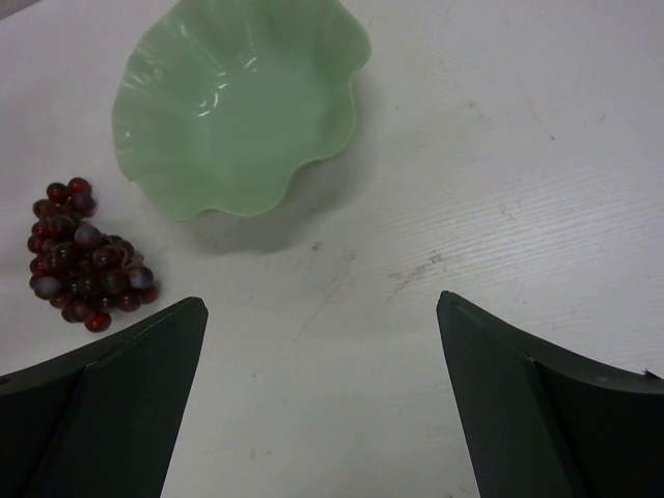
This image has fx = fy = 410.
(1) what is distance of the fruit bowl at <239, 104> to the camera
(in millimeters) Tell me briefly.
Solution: The depth of the fruit bowl at <239, 104> is 392 mm.
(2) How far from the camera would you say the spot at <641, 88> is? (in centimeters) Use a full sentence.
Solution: The z-distance from the camera to the spot at <641, 88> is 29.5 cm.
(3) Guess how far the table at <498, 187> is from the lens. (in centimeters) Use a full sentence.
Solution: The z-distance from the camera to the table at <498, 187> is 30.9 cm.
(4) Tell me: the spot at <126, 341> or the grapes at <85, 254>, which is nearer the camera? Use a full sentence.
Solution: Looking at the spot at <126, 341> and the grapes at <85, 254>, what sits nearer the lens is the spot at <126, 341>.
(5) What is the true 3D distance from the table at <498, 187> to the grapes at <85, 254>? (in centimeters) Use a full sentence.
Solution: The table at <498, 187> and the grapes at <85, 254> are 34.0 cm apart.
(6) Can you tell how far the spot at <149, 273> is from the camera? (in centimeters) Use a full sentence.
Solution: From the viewpoint of this photo, the spot at <149, 273> is 34.8 cm away.
